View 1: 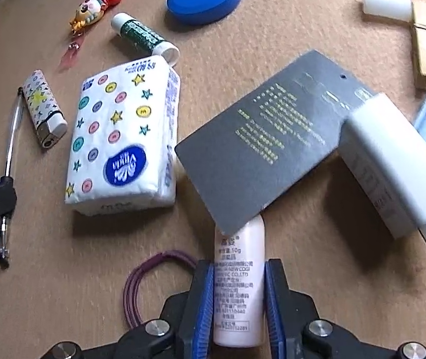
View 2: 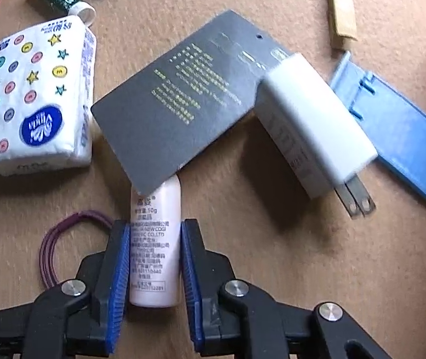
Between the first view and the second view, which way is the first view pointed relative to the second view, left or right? Left.
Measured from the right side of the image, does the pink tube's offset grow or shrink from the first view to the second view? Grow.
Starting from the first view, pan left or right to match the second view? Right.
